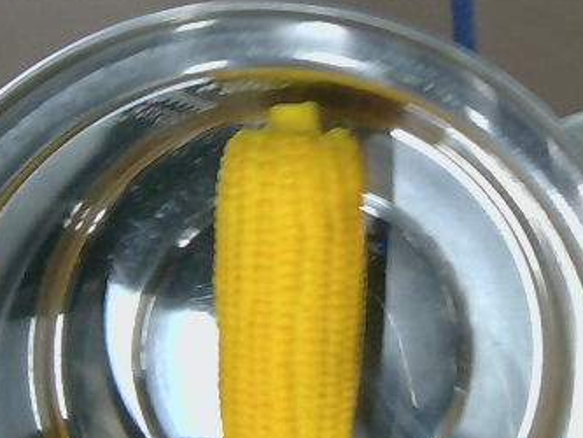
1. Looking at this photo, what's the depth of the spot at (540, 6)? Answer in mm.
342 mm.
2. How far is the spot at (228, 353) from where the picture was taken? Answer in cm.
27.6 cm.
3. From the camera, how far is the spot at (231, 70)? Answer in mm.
252 mm.
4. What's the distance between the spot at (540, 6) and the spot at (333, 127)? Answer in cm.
12.9 cm.
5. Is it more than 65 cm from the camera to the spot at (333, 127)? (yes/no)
No.
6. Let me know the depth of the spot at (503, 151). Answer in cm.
23.9 cm.
